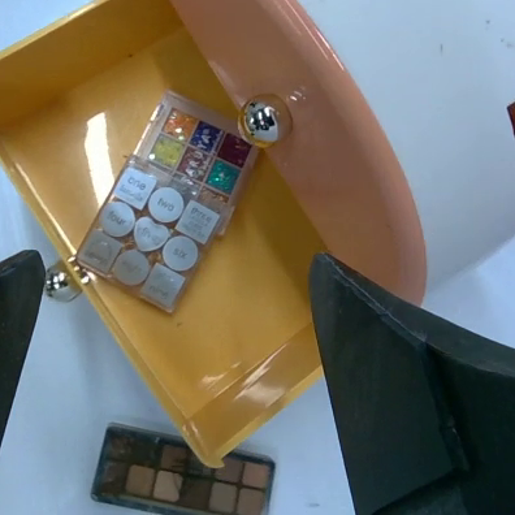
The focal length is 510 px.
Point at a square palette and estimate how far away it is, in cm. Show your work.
Position in the image: (148, 472)
Edge pixels: (99, 461), (270, 496)
Size in pixels = √((270 − 99)² + (496 − 461)²) = 175 px
Physical size ≈ 12.9 cm
Distance from the camera = focal length × physical size / size in pixels = 510 × 12.9 / 175 = 37.6 cm
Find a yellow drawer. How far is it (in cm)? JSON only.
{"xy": [61, 104], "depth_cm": 32.0}
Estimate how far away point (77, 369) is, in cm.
38.4
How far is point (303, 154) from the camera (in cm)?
21.5
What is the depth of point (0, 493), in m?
0.362
